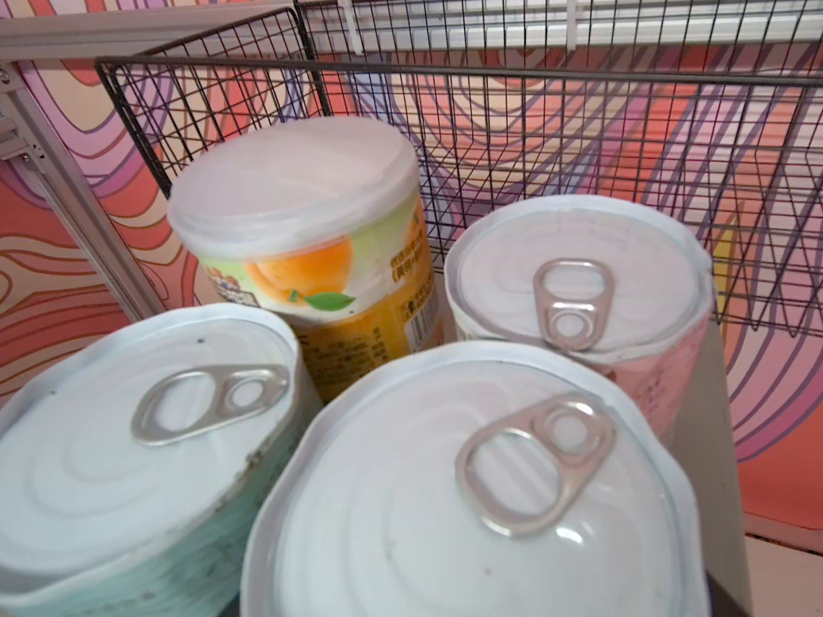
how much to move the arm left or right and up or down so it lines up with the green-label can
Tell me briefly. 0.000m to the right and 0.023m up, roughly.
